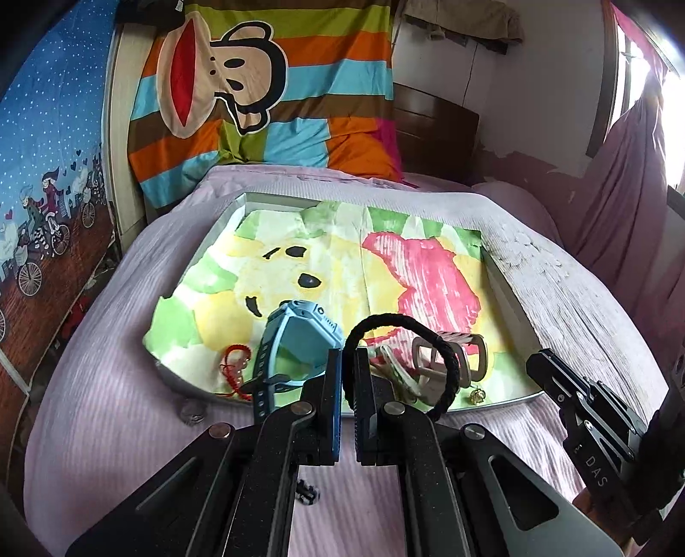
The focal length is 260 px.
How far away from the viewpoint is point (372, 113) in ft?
3.641

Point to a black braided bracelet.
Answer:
[444,346]

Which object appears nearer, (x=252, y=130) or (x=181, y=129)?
(x=181, y=129)

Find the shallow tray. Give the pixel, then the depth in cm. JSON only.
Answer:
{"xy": [510, 296], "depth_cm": 28.7}

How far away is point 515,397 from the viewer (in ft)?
0.668

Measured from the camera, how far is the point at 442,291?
0.299m

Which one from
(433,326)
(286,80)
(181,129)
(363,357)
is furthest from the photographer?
(286,80)

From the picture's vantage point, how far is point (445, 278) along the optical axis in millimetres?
314

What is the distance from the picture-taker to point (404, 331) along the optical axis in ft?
0.791

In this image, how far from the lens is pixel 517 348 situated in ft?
0.838

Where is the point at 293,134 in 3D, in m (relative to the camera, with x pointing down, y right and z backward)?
(-0.664, -0.216, -0.980)

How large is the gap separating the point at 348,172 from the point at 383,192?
0.674 meters

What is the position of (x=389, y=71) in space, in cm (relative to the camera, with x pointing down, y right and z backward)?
(-118.5, 24.9, -105.2)

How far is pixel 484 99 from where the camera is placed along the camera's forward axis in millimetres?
1214

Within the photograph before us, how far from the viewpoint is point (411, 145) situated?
4.491 ft

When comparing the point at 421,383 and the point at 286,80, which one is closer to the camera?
the point at 421,383

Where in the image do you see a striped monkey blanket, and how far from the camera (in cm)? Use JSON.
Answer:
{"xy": [266, 86], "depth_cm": 94.0}

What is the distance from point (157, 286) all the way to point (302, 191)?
25.1cm

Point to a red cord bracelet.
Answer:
[233,364]

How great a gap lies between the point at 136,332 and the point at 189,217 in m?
0.242

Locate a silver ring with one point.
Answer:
(192, 412)

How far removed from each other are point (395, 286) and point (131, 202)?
1.275m

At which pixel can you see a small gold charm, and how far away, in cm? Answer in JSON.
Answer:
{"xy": [476, 396], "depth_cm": 19.6}
